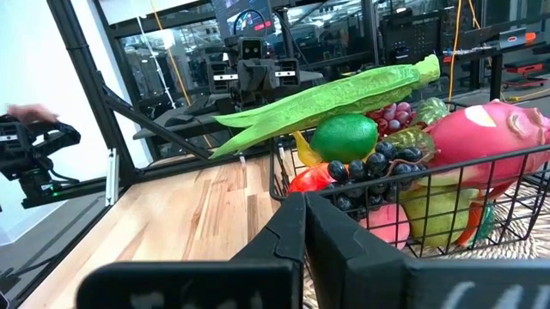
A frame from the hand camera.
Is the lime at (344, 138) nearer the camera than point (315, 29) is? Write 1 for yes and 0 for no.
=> 1
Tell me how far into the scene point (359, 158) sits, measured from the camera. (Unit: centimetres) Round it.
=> 34 cm
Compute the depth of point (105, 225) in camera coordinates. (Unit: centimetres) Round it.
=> 54 cm
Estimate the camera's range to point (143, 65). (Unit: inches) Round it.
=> 135 in
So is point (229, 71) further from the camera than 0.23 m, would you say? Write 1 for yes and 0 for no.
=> 1
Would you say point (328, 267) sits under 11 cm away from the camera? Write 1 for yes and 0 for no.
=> 1
